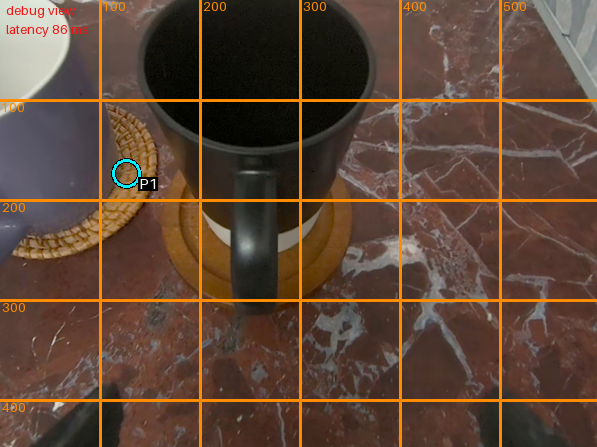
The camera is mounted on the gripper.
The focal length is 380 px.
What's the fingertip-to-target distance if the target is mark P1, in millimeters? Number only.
187
